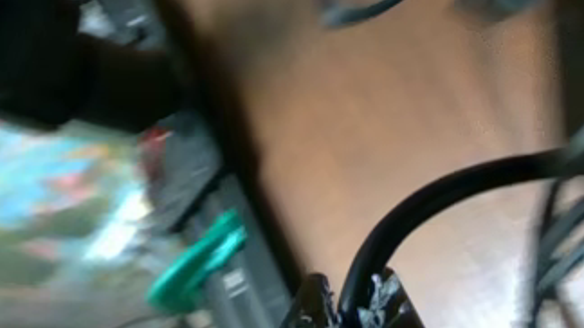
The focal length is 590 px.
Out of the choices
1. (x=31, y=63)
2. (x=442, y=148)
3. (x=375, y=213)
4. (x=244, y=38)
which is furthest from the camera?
(x=244, y=38)

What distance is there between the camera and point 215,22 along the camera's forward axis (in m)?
0.44

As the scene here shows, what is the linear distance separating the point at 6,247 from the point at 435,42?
125.9 cm

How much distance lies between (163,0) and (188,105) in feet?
0.45

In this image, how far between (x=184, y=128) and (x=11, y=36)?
4.56 inches

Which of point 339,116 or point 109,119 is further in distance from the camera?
point 109,119

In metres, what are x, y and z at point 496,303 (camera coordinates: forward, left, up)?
(0.244, -0.086, -0.058)

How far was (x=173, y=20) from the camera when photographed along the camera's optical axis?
18.28 inches

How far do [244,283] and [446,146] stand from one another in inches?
5.42

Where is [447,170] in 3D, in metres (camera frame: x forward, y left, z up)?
(0.272, -0.074, -0.003)

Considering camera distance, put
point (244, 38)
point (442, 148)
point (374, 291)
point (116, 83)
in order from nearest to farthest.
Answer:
point (374, 291) → point (442, 148) → point (116, 83) → point (244, 38)

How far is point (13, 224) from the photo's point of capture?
127.4 cm

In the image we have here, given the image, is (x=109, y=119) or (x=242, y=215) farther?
(x=109, y=119)

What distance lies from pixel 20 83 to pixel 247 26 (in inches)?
6.00

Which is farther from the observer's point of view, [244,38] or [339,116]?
[244,38]

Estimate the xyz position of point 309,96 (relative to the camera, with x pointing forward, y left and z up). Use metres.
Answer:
(0.351, -0.011, 0.041)

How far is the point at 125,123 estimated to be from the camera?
0.39 m

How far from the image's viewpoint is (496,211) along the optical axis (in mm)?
251

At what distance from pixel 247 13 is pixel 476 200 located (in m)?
0.23

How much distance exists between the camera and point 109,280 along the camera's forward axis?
5.038ft

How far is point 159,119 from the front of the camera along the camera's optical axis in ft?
1.31

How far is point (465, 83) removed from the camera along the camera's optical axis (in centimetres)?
27.3

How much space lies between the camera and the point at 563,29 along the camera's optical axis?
6.3cm
